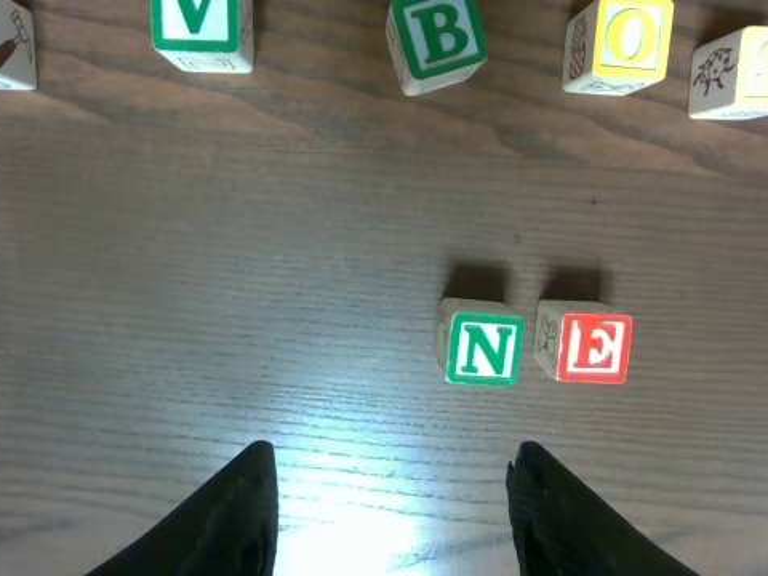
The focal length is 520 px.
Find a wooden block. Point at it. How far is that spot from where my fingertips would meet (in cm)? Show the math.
Where the fingertips would meet: pixel (383, 472), depth ≈ 9.5 cm
Wooden block: pixel (618, 32), depth ≈ 19.4 cm
Forward = object depth − fingertip depth = 19.4 − 9.5 = 9.9 cm
Right of the fingertips ≈ 8.7 cm
Down from the fingertips ≈ -13.0 cm
Total distance = √(forward² + right² + down²) = √(9.9² + 8.7² + (-13.0)²) = 18.5 cm
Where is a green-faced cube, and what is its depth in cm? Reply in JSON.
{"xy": [434, 26], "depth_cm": 18.9}
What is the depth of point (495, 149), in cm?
22.8
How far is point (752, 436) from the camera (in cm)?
26.2
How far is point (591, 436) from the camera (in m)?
0.255
